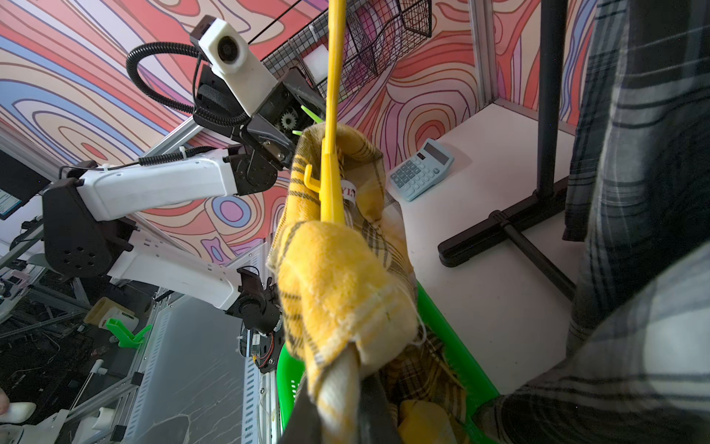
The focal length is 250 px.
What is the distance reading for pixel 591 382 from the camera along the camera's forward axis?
0.368ft

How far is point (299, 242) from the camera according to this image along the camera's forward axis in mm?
89

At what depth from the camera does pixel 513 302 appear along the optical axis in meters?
0.388

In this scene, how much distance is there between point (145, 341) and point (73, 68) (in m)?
0.735

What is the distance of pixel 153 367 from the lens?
2.337 feet

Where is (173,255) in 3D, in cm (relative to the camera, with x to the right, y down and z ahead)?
(-27.7, 5.2, 40.6)

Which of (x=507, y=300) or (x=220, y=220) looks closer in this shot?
(x=507, y=300)

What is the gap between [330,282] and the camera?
80mm

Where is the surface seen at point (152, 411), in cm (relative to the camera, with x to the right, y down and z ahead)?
(-47.0, 43.7, 61.2)

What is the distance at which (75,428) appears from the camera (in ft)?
2.302

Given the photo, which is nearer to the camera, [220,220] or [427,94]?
[427,94]

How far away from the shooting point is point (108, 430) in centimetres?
65.3

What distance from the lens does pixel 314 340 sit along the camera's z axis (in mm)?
75

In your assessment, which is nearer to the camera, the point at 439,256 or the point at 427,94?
the point at 439,256

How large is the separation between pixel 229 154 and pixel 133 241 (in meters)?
0.184

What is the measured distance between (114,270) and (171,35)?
43.6 centimetres

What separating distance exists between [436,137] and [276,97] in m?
0.635
